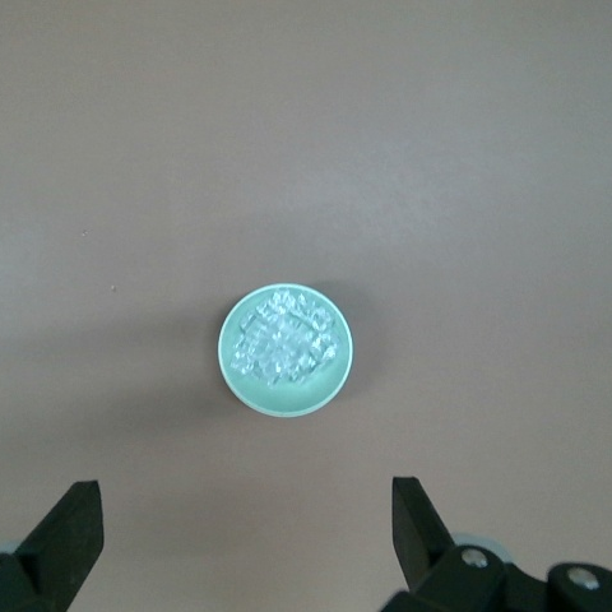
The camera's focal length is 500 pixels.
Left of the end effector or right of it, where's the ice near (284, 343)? right
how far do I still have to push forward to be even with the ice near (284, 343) 35.4 centimetres
